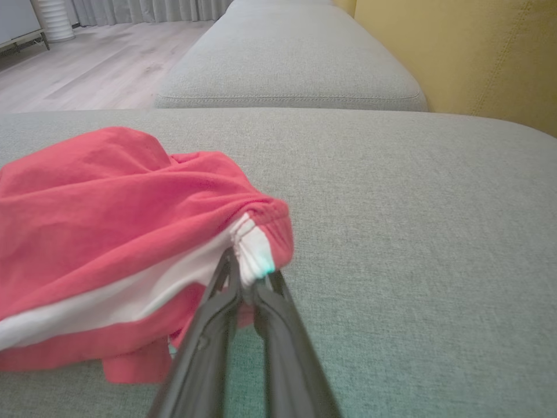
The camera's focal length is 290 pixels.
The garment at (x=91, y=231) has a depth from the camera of 12.1 cm.
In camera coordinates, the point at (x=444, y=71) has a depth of 58.0 cm.
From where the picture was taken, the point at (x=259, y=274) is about 8.6 cm away.
